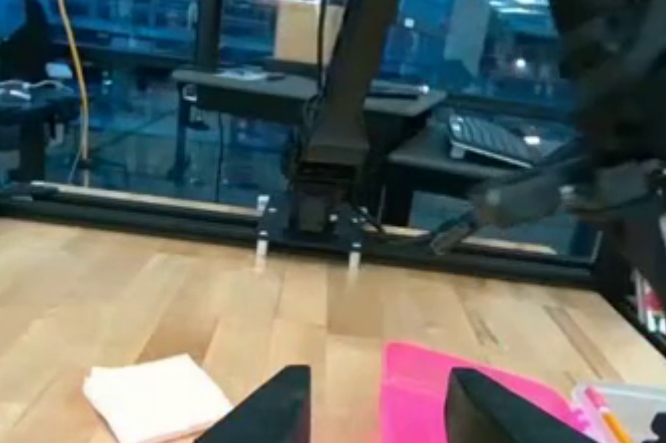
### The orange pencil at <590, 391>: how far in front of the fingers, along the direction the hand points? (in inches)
12.2

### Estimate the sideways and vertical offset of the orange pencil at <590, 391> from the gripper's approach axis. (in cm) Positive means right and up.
[+17.9, -17.3]

